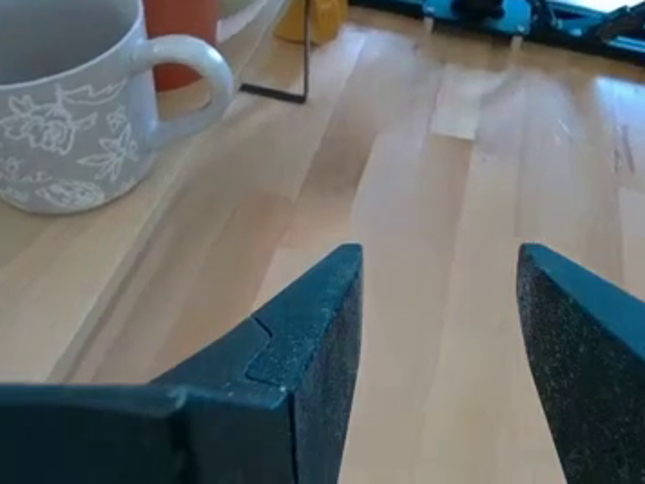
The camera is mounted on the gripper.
To find the grey mug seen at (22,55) in a copy of this photo flipped top-to-bottom, should you look on the left or right?
Answer:
left
Assuming grippers parked at each side edge of the image and the closer one picks things up, will the right gripper pick up the grey mug?
Answer:
no
